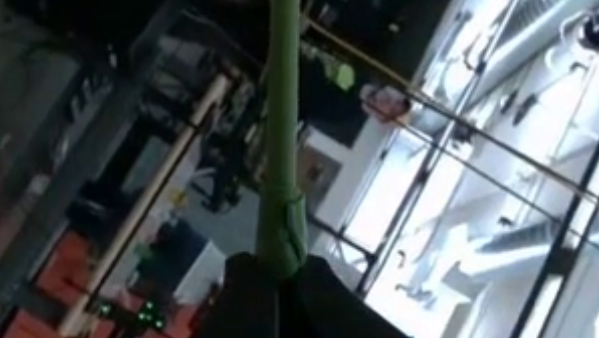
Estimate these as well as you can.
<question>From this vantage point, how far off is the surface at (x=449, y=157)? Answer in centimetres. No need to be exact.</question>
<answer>456</answer>
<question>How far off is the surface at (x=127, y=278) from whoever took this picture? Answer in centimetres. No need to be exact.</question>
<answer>285</answer>
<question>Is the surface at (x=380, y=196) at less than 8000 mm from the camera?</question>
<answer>Yes</answer>
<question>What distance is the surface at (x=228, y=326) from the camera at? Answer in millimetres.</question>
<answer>77</answer>
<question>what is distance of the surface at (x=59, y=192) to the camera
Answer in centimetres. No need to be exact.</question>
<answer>282</answer>
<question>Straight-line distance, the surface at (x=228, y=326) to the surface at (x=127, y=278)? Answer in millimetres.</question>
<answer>2916</answer>
